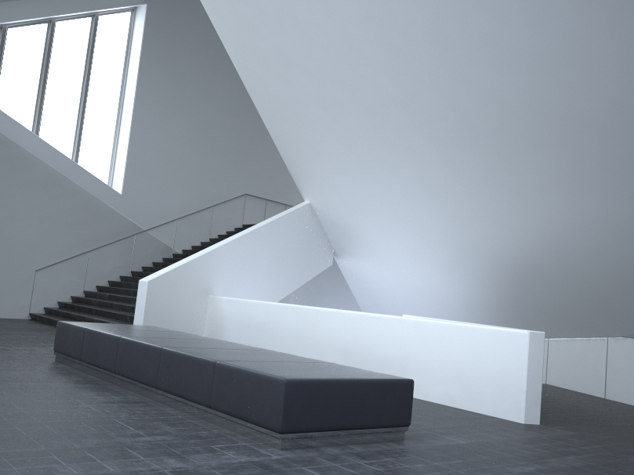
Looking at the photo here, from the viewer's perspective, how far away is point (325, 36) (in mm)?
11675

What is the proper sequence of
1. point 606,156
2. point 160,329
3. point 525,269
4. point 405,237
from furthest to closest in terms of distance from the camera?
1. point 405,237
2. point 525,269
3. point 160,329
4. point 606,156

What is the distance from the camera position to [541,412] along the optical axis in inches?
367

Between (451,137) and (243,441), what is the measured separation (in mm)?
6749

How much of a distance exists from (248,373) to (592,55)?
5.20m

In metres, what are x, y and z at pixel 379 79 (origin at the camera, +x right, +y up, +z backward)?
(1.04, 2.62, -11.40)

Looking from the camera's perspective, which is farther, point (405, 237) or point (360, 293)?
point (360, 293)

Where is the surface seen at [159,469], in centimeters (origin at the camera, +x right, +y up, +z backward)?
(-105, -156, -476)

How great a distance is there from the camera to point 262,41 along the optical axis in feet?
44.5

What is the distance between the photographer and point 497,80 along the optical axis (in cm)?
923

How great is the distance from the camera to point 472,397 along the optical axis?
28.9ft

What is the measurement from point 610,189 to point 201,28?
16938mm

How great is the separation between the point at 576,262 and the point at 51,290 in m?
13.8

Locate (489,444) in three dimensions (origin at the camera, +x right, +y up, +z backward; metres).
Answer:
(1.66, -1.99, -6.66)

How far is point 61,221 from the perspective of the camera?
19.1 metres

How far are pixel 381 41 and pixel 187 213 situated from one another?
43.6 ft

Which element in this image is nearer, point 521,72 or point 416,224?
point 521,72

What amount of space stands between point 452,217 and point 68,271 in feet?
37.1

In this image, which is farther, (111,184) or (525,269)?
(111,184)

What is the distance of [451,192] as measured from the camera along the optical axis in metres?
12.3

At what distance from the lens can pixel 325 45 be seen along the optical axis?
1190cm

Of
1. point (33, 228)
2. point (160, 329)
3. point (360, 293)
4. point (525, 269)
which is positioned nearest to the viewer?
point (160, 329)

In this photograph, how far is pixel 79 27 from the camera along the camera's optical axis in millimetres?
19972
